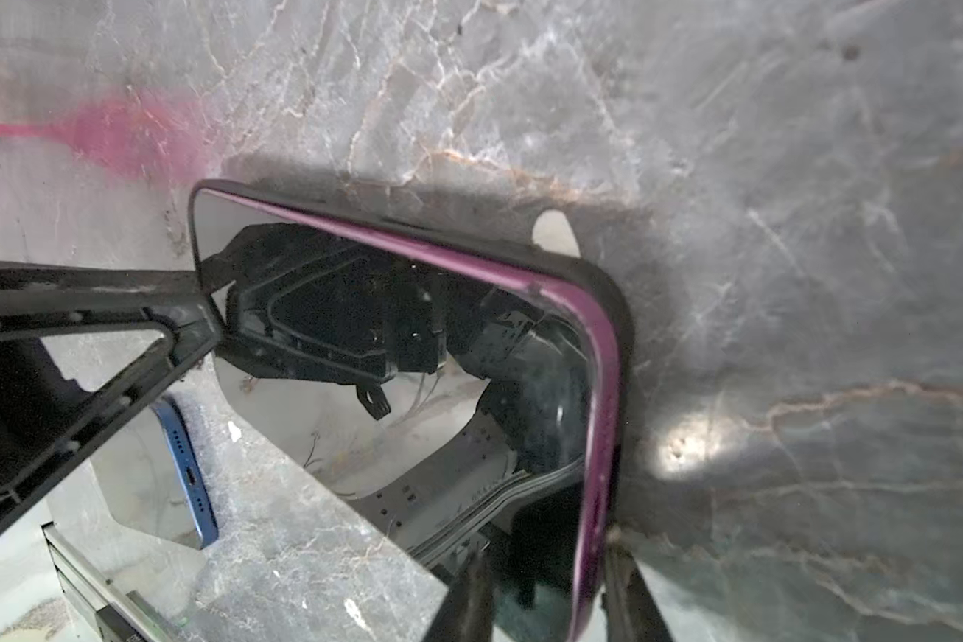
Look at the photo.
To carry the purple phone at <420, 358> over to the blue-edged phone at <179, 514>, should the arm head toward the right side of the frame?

no

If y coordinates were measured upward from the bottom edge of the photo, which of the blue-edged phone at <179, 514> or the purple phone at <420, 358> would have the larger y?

the purple phone

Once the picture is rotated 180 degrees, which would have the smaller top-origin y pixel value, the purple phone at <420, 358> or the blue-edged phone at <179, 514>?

the blue-edged phone

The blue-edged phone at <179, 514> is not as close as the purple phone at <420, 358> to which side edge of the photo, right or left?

right

